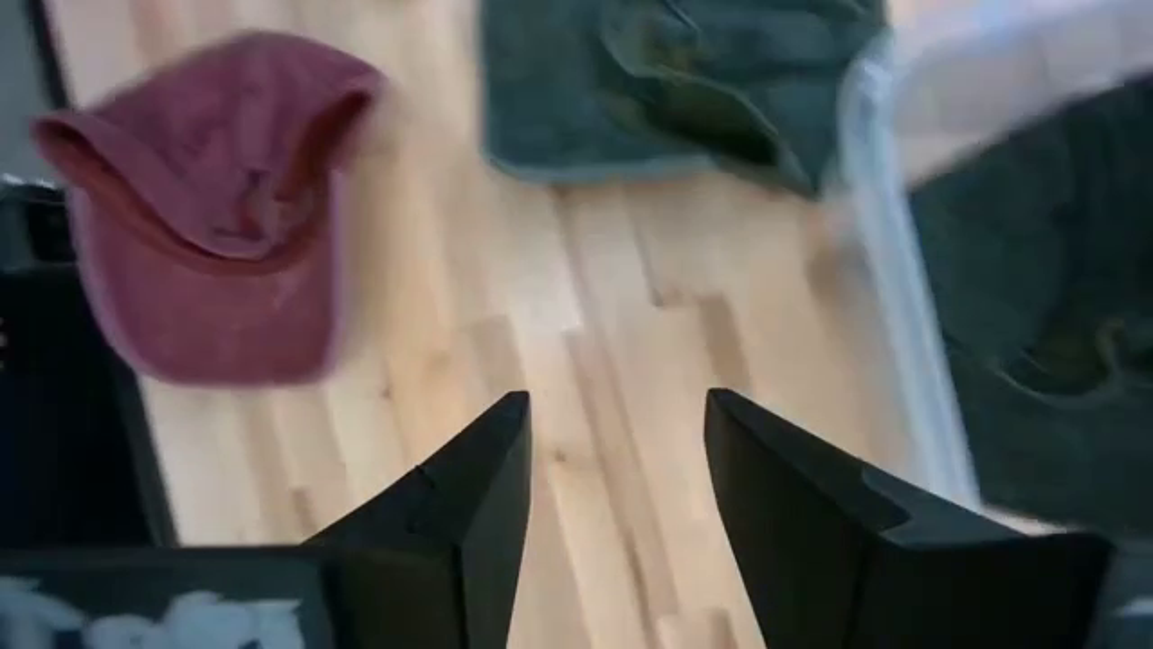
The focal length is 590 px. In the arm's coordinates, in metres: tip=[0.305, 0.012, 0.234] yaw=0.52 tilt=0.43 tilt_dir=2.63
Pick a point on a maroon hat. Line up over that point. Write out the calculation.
Maroon hat: pixel (199, 163)
Spot straight below the gripper: (686, 360)
Offset right in the picture ≈ -0.311 m
Offset up in the picture ≈ 0.125 m
Picture right, in the arm's axes = (cos(yaw), sin(yaw)) = (cos(0.52), sin(0.52)) = (0.868, 0.497)
Picture up, in the arm's axes = (-sin(yaw), cos(yaw)) = (-0.497, 0.868)
Move = offset right * picture right + offset up * picture up = -0.311 * (0.868, 0.497) + 0.125 * (-0.497, 0.868) = (-0.332, -0.046) m
New position = tip + move = (0.305, 0.012) + (-0.332, -0.046) = (-0.027, -0.034) m
Distance to move = sqrt((-0.332)^2 + (-0.046)^2) = 0.335 m
Lined up before the move (within 0.02 m)? 0.335 >= 0.02, so no
